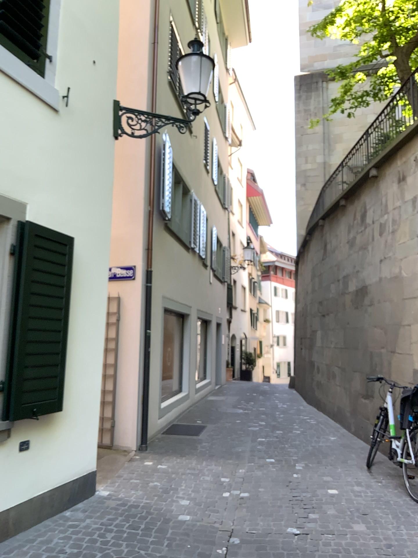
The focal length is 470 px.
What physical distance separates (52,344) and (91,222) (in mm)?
1386

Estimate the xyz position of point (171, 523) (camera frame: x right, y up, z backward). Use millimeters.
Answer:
(-322, -2083, -3977)

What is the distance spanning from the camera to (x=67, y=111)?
171 inches

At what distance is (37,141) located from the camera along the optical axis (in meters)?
3.92

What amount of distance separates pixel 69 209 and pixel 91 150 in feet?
2.64

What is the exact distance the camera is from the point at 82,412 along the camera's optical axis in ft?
14.8

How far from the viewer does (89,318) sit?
15.1 ft

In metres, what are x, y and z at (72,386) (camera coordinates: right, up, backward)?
(-1.28, -1.00, -4.34)

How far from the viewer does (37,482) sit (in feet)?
12.6

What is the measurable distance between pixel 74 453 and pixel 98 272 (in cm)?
174

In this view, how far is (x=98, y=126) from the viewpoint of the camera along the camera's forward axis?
4.96m

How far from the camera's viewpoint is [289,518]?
13.4 feet

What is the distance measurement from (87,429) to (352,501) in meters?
2.63

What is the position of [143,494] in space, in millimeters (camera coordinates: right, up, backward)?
(-651, -2136, -4609)

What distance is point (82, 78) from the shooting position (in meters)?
4.59

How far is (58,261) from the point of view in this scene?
3.99m
